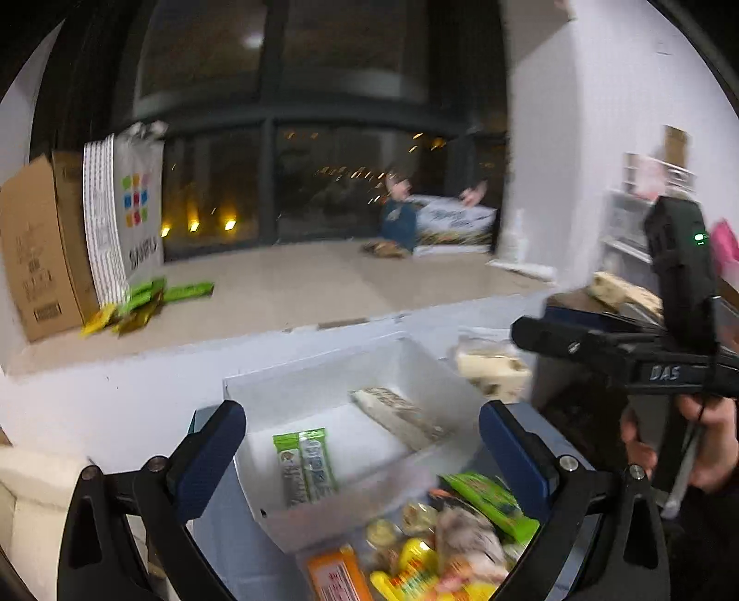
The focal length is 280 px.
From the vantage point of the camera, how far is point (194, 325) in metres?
0.426

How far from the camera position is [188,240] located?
76.8 cm

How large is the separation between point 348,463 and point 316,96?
94.3 centimetres

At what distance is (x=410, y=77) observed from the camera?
752mm

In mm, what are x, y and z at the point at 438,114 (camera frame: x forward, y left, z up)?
(814, -271, 747)

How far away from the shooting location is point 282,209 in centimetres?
84.3

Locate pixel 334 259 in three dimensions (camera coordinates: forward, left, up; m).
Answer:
(0.747, 0.079, 0.163)

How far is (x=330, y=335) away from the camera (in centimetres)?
45.4

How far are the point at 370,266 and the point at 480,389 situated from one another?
402 millimetres

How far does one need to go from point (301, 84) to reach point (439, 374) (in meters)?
0.908

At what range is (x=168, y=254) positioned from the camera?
753 millimetres

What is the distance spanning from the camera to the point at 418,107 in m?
0.777

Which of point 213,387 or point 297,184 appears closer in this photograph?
point 213,387

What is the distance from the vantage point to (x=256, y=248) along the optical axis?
0.839 meters

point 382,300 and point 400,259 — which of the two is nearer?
point 382,300

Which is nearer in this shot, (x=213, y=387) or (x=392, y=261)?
(x=213, y=387)

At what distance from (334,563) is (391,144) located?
1.081 metres

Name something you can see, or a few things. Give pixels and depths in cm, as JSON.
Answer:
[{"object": "green-edged snack bar", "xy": [307, 464], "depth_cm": 33.6}, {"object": "white open box", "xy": [258, 383], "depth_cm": 35.9}, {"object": "beige grain bar", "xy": [397, 416], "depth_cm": 38.8}]
